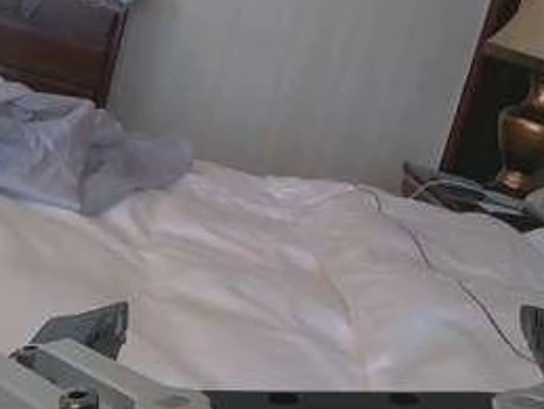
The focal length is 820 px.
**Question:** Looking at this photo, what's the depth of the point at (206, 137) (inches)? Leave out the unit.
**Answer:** 149.0

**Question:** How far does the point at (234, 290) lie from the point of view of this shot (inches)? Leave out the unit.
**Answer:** 40.4

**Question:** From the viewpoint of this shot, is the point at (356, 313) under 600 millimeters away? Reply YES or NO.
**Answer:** NO

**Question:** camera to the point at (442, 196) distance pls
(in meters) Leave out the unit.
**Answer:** 2.362

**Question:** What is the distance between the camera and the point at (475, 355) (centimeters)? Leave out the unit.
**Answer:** 92.0

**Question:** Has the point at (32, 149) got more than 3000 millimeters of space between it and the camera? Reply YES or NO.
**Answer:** NO

